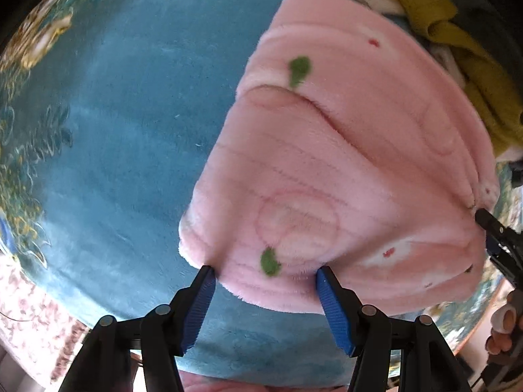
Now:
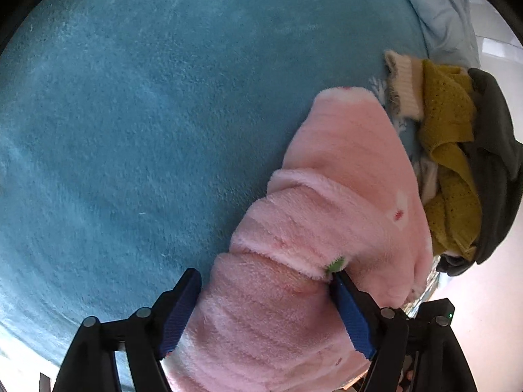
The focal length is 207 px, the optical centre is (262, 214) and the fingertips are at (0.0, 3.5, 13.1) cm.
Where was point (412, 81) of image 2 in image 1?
out of view
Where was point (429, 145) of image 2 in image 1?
[422, 30]
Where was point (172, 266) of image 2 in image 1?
[205, 154]
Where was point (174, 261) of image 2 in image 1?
[207, 149]
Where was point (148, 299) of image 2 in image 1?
[186, 193]
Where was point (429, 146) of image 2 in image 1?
[422, 31]
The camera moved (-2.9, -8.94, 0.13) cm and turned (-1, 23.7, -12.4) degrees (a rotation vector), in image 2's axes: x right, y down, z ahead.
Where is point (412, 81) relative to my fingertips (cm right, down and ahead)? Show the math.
Same point in image 1: out of view, so can't triangulate
Estimated depth ≈ 14.5 cm
Right of the camera ≈ 16.4 cm
Down from the camera ≈ -14.5 cm
Offset = (right, down, depth) − fingertips = (16.4, -14.5, 14.5) − (0.0, 3.5, 13.1) = (16.4, -18.0, 1.4) cm
If I closed now, would that point be between the fingertips? no
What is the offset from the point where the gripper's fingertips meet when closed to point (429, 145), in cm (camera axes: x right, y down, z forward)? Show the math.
Same point in image 1: (422, 30)
Lens distortion: too large to triangulate
Estimated depth ≈ 20.0 cm
Right of the camera ≈ 22.6 cm
Down from the camera ≈ -9.2 cm
Offset = (right, down, depth) − fingertips = (22.6, -9.2, 20.0) − (0.0, 3.5, 13.1) = (22.6, -12.7, 6.9) cm
If I closed now, would that point be between the fingertips? no
